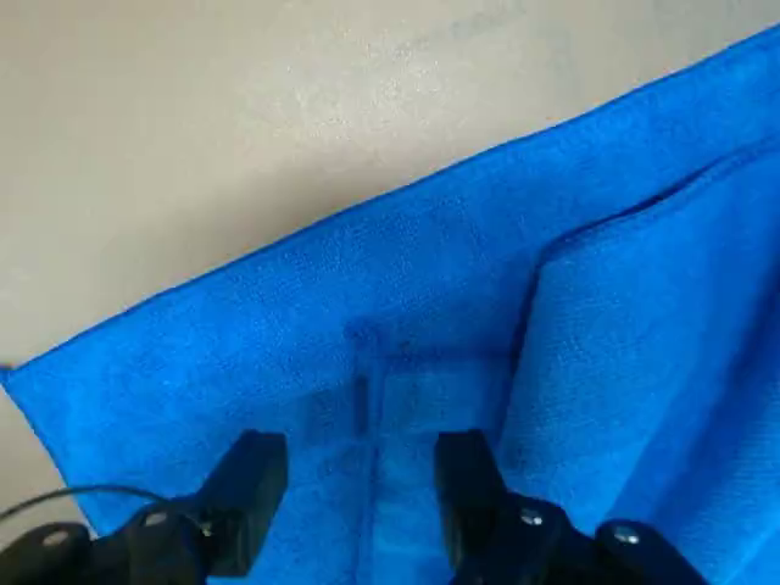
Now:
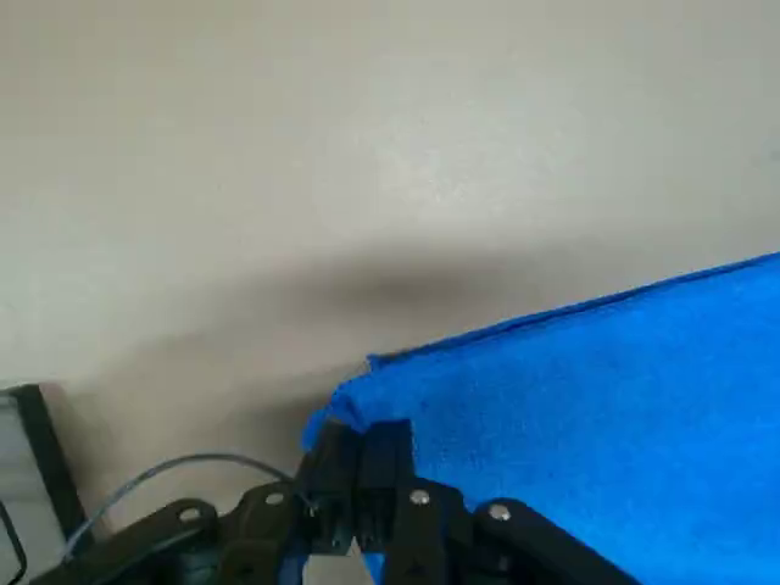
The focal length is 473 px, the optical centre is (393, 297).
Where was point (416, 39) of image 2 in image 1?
out of view
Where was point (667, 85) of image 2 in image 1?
out of view
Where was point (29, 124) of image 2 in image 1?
out of view
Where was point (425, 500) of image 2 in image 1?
on the gripper
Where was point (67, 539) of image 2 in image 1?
out of view
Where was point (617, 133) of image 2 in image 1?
[203, 36]
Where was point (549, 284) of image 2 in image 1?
[172, 249]
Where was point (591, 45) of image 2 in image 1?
out of view
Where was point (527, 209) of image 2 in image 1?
[116, 155]
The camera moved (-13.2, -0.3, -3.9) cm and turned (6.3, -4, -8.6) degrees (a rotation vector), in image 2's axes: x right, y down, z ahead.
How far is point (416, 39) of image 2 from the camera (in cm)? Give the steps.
Same point in image 1: out of view, so can't triangulate
Depth ≈ 19.8 cm
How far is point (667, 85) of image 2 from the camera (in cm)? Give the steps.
Same point in image 1: out of view, so can't triangulate
Depth ≈ 19.4 cm
